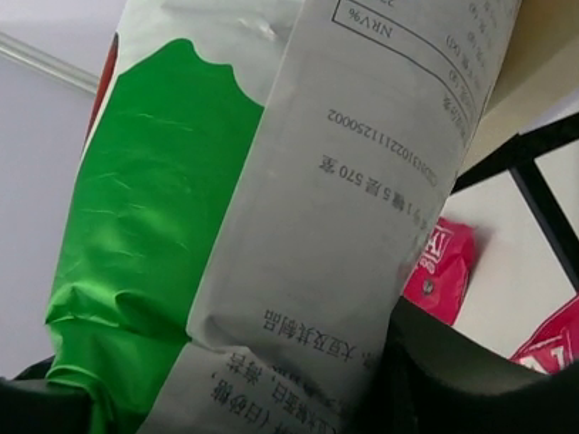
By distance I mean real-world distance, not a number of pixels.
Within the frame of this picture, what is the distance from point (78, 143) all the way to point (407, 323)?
97.9 centimetres

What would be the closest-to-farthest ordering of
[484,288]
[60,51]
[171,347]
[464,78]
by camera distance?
[171,347] → [464,78] → [484,288] → [60,51]

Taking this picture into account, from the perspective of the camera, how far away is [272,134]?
8.2cm

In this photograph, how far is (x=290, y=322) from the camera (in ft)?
0.267

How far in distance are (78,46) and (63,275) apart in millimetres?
977

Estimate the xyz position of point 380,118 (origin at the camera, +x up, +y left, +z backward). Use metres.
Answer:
(0.015, -0.014, -0.087)

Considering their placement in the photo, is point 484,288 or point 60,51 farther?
point 60,51

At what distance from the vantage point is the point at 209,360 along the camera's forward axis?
0.247 feet

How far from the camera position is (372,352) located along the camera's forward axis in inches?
3.29

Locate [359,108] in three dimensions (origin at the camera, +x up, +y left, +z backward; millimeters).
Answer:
(17, -11, -86)

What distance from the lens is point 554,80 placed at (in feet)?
0.921

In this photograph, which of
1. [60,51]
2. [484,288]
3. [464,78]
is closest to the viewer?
[464,78]

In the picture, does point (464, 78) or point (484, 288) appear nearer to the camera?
point (464, 78)

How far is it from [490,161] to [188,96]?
1.475ft

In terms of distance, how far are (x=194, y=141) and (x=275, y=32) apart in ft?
0.070

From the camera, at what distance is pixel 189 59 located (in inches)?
3.35

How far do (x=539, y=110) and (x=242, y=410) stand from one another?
27.9cm

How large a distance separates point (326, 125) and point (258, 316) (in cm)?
3.0

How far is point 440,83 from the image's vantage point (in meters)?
0.094

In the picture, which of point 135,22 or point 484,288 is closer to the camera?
point 135,22

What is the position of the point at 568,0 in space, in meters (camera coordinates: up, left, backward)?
(0.109, -0.140, -0.275)

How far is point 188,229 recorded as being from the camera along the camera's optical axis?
0.079 meters

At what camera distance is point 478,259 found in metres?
0.762
